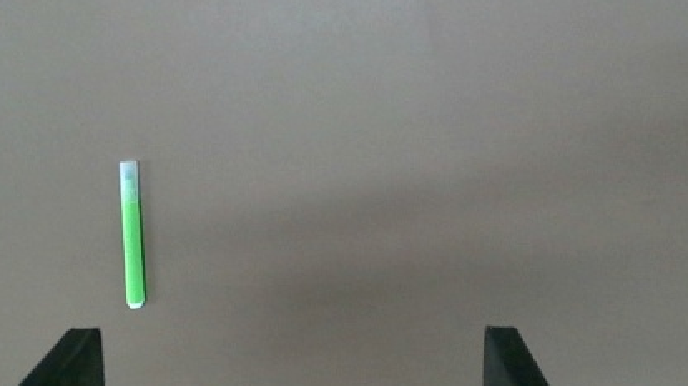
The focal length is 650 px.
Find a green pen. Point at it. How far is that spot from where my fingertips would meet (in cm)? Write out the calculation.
Where the fingertips would meet: at (295, 340), depth ~ 16.4 cm
Green pen: at (128, 168), depth ~ 57.4 cm
Ahead = object depth - fingertip depth = 57.4 - 16.4 = 41.0 cm
Right of the fingertips ~ -17.4 cm
Down from the fingertips ~ 0.2 cm
Straight-line distance = sqrt(ahead**2 + right**2 + down**2) = sqrt(41.0**2 + (-17.4)**2 + 0.2**2) = 44.5 cm
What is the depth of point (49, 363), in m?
0.13
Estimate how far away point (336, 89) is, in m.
0.56
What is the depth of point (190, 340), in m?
0.58
